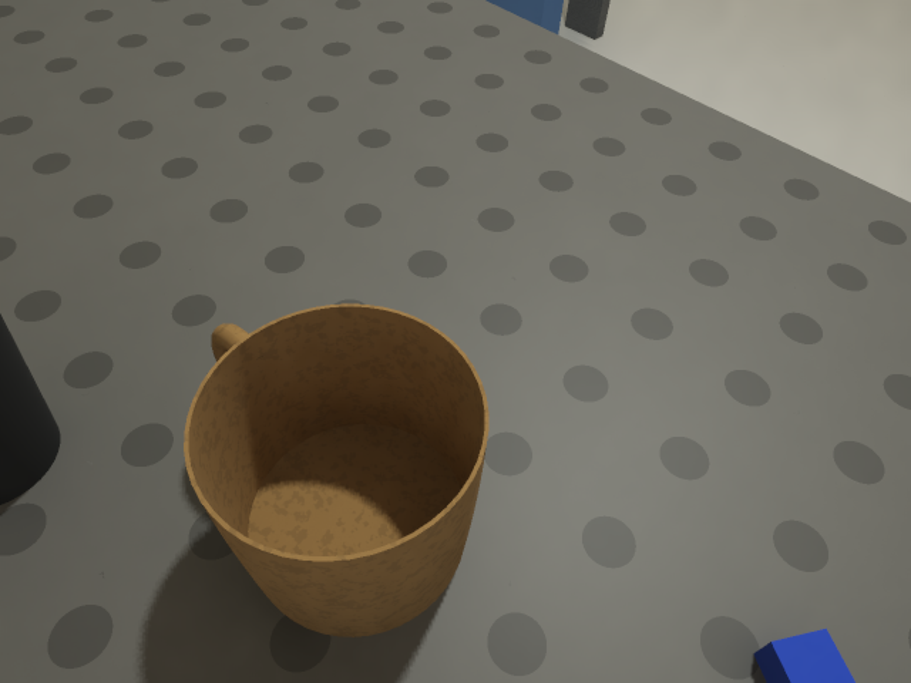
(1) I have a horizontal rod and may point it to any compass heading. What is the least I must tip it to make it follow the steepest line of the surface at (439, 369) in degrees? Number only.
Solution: 89
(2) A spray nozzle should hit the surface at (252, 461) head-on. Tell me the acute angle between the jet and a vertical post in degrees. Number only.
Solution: 87
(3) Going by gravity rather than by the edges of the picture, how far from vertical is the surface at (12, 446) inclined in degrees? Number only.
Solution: 7
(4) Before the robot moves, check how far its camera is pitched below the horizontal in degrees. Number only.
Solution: 51
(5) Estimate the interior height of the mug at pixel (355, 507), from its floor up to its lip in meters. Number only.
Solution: 0.08
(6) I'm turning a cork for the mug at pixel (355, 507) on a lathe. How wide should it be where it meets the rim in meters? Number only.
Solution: 0.10
